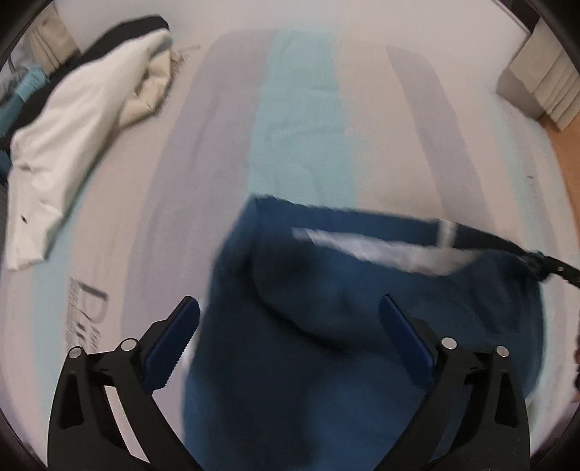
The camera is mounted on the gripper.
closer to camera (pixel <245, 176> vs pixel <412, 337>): pixel <412, 337>
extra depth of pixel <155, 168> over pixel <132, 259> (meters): 0.048
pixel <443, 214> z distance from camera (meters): 0.275
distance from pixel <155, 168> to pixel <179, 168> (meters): 0.045
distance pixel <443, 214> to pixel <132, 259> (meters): 0.442
